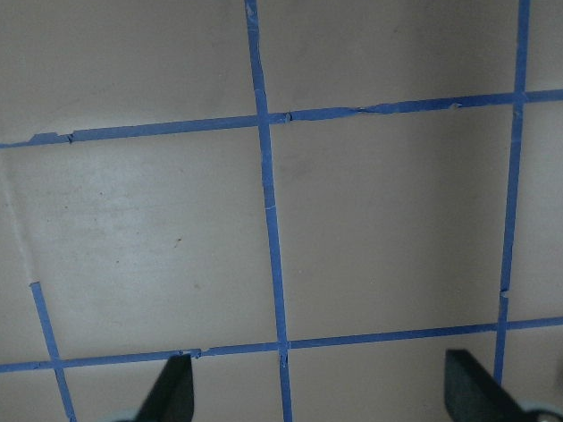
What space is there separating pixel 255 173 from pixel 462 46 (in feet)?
0.718

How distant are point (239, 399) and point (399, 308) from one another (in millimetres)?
207

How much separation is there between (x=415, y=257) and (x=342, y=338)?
0.387 ft

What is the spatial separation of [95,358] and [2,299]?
11.3cm

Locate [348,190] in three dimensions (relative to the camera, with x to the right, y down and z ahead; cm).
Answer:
(6.6, -2.0, 40.5)

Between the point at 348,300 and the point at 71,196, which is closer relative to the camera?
the point at 71,196

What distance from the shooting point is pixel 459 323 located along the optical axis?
0.447m

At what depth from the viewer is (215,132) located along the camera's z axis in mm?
388

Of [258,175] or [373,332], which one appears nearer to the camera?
[258,175]

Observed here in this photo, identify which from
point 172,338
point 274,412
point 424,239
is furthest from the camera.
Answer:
point 274,412

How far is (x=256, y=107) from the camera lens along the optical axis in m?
0.382

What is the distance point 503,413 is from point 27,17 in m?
0.434

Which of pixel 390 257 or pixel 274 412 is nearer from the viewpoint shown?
pixel 390 257

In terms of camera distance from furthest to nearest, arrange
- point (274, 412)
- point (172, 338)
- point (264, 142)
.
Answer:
point (274, 412) → point (172, 338) → point (264, 142)

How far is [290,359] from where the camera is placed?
0.457 meters

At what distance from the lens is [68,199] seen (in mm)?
404

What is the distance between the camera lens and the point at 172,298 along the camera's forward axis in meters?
0.434

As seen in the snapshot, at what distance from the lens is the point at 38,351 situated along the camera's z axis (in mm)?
450

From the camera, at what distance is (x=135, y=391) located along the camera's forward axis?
0.466 metres

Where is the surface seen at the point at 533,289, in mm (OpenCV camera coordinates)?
(268, 83, 437)

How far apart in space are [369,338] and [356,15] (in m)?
0.323

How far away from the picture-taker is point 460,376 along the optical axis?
131mm

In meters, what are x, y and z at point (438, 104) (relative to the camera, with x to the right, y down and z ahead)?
(0.145, -0.099, 0.383)
